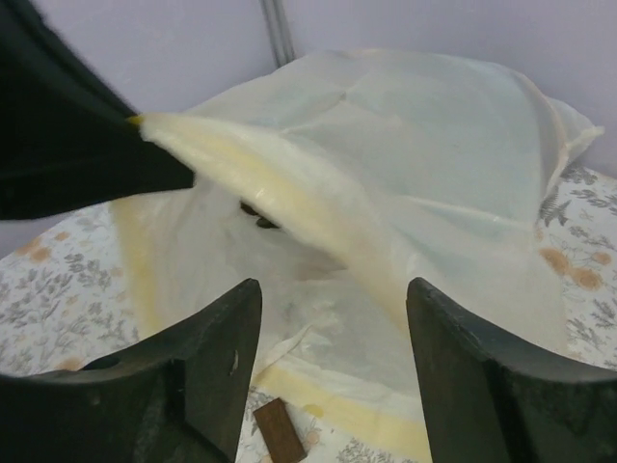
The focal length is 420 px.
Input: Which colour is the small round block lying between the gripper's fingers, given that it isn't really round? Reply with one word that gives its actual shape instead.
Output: Rectangular
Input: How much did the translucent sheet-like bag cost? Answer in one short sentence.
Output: The photo can't show how much the bag cost.
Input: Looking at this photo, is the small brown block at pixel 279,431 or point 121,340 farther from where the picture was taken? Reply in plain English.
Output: Point 121,340, it's more distant.
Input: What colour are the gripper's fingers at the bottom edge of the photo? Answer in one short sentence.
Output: The gripper's fingers are black.
